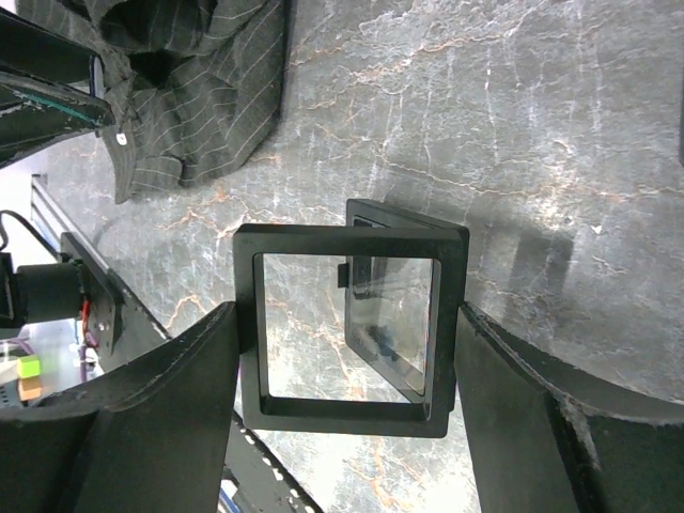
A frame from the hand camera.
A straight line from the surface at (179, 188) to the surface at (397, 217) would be 0.23 m long.
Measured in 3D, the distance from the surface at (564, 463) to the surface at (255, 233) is 0.10 m.
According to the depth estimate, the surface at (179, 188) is 0.35 m from the camera.
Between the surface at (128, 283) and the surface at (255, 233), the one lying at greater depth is the surface at (128, 283).
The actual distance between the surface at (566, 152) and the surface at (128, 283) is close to 0.41 m.
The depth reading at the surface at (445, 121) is 0.18 m.
